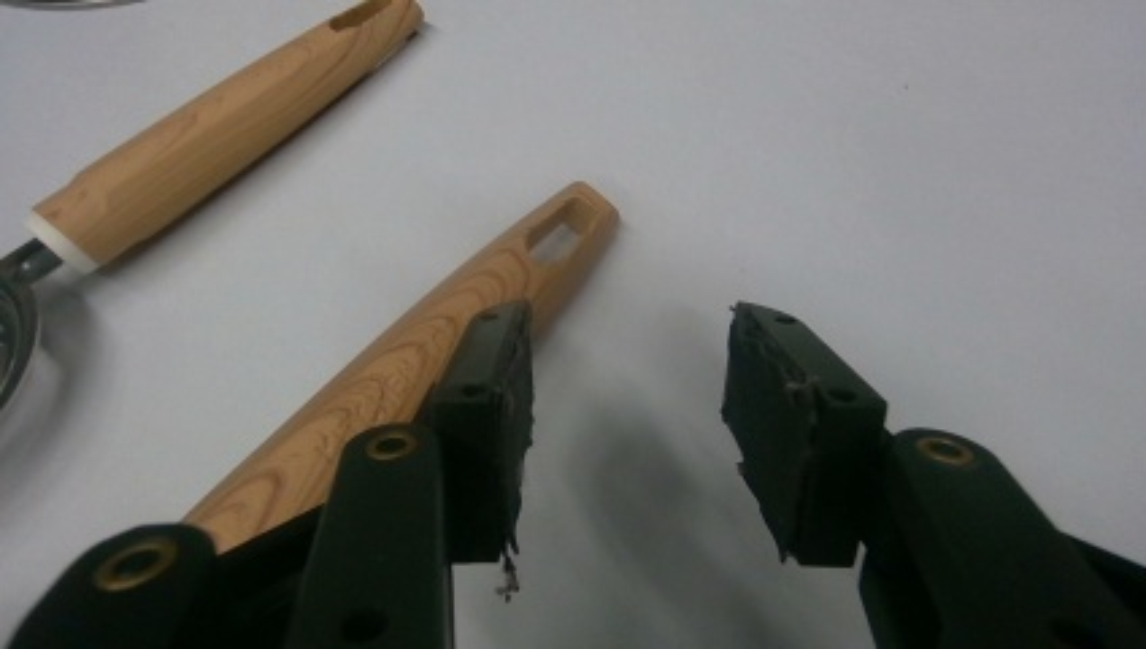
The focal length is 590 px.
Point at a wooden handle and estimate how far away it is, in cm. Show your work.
Pixel: (136, 190)
Edges: (208, 91), (252, 159)
Size in pixels = sqrt((252 - 208)^2 + (159 - 91)^2) = 81 px
True size ≈ 2.1 cm
Distance = focal length * true size / size in pixels = 590 * 2.1 / 81 = 15.3 cm
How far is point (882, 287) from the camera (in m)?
0.143
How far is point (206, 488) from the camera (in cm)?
12.4
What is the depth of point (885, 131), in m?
0.168
